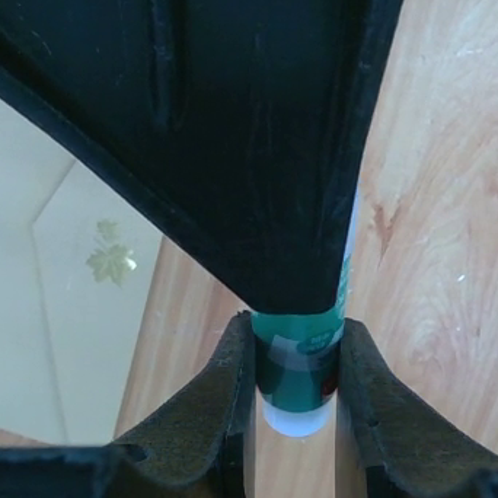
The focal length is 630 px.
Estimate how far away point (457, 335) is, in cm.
30.4
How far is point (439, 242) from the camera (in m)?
0.295
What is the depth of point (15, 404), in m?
0.320
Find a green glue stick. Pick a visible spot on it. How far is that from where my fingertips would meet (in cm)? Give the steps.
Where the fingertips would meet: at (302, 333), depth ~ 14.9 cm
Green glue stick: at (294, 337), depth ~ 11.8 cm
Forward = object depth - fingertip depth = 11.8 - 14.9 = -3.1 cm
Right of the fingertips ~ -0.1 cm
Down from the fingertips ~ -0.3 cm
Distance = sqrt(forward**2 + right**2 + down**2) = sqrt((-3.1)**2 + (-0.1)**2 + (-0.3)**2) = 3.1 cm
